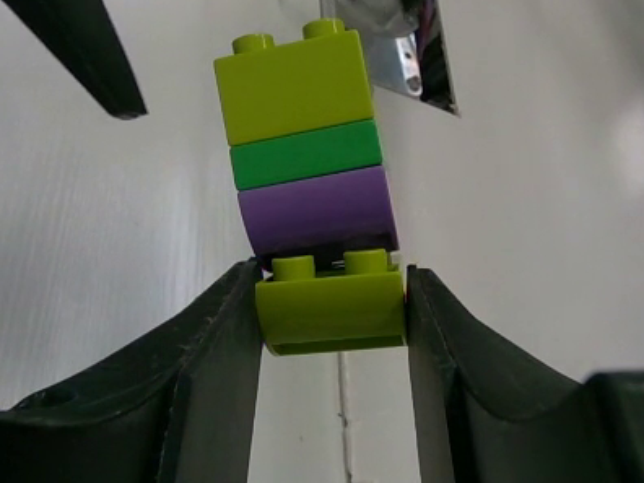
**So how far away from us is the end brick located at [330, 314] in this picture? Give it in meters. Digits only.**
0.136

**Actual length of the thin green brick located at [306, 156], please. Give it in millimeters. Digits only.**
31

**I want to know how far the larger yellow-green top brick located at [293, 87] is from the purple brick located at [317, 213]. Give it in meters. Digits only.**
0.027

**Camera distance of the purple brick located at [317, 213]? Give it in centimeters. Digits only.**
13.6

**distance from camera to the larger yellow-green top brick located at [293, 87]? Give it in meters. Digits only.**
0.133

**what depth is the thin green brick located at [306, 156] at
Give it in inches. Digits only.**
5.2

